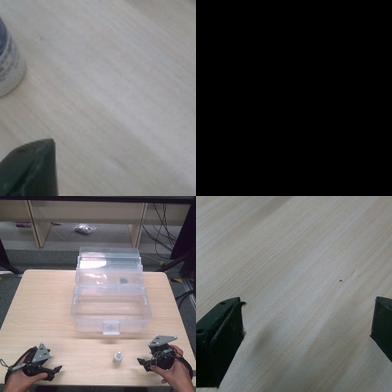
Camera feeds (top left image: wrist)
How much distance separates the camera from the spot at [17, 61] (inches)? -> 6.2 in.
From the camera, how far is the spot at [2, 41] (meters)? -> 0.143 m.
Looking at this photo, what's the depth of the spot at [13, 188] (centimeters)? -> 7.4 cm.
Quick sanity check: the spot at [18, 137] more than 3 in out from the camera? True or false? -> True.
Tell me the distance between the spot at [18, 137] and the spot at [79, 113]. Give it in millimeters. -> 28 mm.
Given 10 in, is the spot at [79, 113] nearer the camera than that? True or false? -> True.
